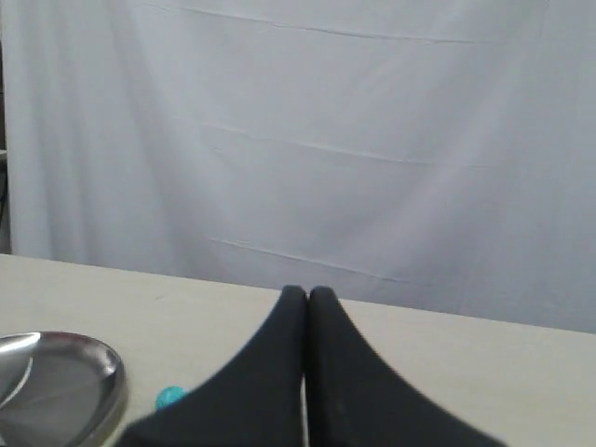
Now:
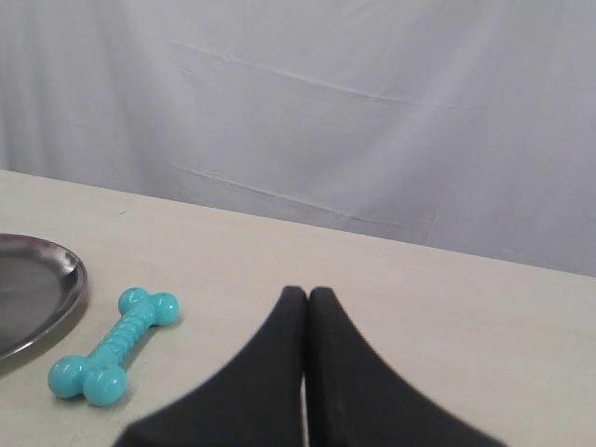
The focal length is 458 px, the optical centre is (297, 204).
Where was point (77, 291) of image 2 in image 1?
[118, 392]
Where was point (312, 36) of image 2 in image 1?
[330, 109]
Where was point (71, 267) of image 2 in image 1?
[112, 368]
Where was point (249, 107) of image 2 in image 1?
[274, 178]
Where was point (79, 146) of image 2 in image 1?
[117, 225]
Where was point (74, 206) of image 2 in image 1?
[114, 294]
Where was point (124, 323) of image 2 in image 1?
hidden
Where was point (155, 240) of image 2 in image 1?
[189, 327]
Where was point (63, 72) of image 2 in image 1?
[101, 159]
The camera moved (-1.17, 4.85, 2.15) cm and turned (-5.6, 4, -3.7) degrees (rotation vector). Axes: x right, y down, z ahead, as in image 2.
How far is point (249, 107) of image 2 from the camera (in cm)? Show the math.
Same point in image 1: (274, 178)
Lens distortion: small
Without the rotation = (274, 178) rotated by (5.6, -4, 3.7) degrees = (245, 130)
Disparity in y = 130 - 107 = 23 px
Pixels from centre = 130 - 204 = -74 px
Depth = (focal length * move down - pixels from centre * move ahead) / disparity = (458 * 4.85 - (-74) * 2.15) / 23 = (2221.3 - (-159.1)) / 23 = 2380.4 / 23 = 103.5 cm
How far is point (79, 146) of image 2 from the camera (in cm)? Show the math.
Same point in image 1: (117, 225)
Lens distortion: small
Without the rotation = (117, 225) rotated by (5.6, -4, 3.7) degrees = (79, 167)
Disparity in y = 167 - 146 = 21 px
Pixels from centre = 167 - 204 = -37 px
Depth = (focal length * move down - pixels from centre * move ahead) / disparity = (458 * 4.85 - (-37) * 2.15) / 21 = (2221.3 - (-79.55)) / 21 = 2300.85 / 21 = 109.6 cm
